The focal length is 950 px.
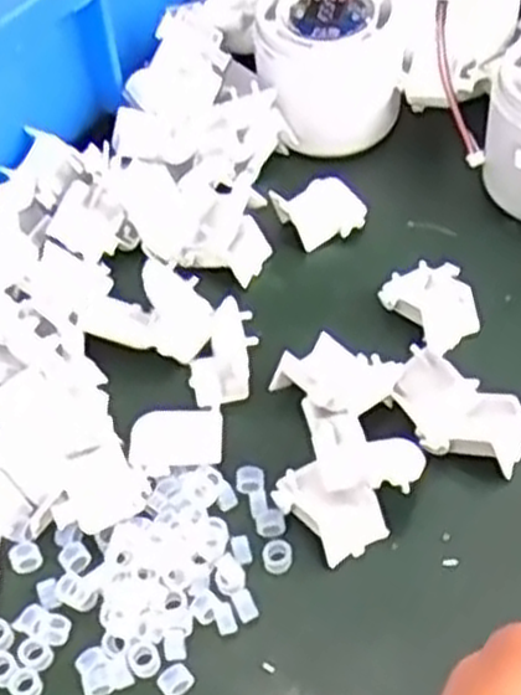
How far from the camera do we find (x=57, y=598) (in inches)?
10.90

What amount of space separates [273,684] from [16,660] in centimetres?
7.4

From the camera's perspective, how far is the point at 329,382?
30.6 centimetres

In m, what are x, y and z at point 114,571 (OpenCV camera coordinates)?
(-0.043, 0.066, 0.279)

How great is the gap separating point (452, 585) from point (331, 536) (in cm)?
3.9

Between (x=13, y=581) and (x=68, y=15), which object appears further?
(x=68, y=15)

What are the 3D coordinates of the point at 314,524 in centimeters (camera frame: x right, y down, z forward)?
(1.6, 5.4, 28.7)

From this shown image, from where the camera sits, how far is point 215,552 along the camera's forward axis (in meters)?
0.283

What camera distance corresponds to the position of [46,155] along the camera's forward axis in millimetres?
377

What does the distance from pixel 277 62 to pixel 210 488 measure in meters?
0.173

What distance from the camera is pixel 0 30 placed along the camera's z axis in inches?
14.25

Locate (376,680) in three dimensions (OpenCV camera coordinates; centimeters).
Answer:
(3.3, 9.4, 25.9)

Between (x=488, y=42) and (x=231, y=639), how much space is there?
26.3cm

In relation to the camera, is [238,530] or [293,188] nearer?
[238,530]

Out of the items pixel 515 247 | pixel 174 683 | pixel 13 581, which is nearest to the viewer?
pixel 174 683

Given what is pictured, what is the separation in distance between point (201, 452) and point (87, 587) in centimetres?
5.6

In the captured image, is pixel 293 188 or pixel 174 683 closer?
pixel 174 683

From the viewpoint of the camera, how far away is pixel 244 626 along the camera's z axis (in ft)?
0.887

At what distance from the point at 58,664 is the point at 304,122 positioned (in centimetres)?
22.9

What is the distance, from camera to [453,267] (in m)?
0.344

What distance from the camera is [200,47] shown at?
1.301 feet

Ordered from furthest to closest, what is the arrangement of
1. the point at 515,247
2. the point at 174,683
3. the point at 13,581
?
the point at 515,247
the point at 13,581
the point at 174,683

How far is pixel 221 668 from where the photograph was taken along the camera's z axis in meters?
0.263
